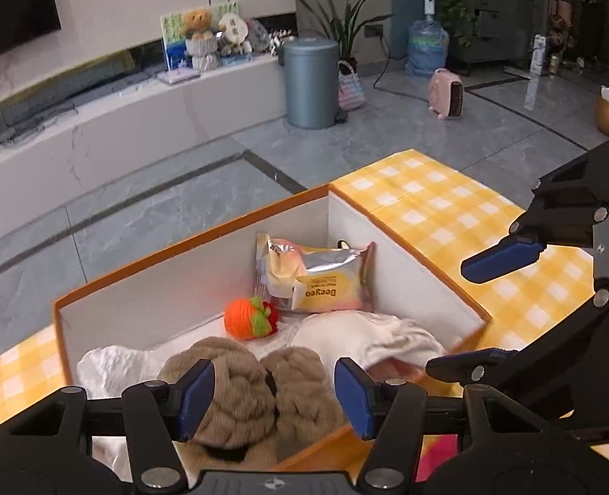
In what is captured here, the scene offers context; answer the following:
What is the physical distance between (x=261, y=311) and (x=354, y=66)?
1.886m

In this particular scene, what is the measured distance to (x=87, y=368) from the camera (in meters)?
0.209

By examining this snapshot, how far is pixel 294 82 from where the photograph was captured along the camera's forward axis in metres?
1.572

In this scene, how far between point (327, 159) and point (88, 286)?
4.152 ft

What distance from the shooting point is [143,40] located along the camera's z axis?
1.403m

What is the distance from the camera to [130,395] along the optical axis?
85 mm

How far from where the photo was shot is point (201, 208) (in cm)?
125.4

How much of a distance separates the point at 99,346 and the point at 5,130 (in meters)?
1.508

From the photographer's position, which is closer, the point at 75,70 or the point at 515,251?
the point at 515,251

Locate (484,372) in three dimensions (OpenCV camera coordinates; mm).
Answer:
(68, 45, 127)

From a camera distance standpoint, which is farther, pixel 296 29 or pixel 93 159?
pixel 296 29

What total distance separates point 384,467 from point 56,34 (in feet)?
5.722

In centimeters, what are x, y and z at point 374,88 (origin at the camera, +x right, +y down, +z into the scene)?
(42.9, -95.2, 211.9)

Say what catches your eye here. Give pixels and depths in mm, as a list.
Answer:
- crumpled white bag (113,369): 222 mm
- orange-rimmed box (190,262): 336 mm
- yellow checked tablecloth (440,206): 543 mm
- snack packet (315,275): 346 mm
- orange crocheted ball (247,319): 346 mm

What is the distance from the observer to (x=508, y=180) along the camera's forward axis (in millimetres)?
1373

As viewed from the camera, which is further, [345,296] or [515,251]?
[345,296]

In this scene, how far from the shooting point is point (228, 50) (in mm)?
1565

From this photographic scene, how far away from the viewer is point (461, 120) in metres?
1.803
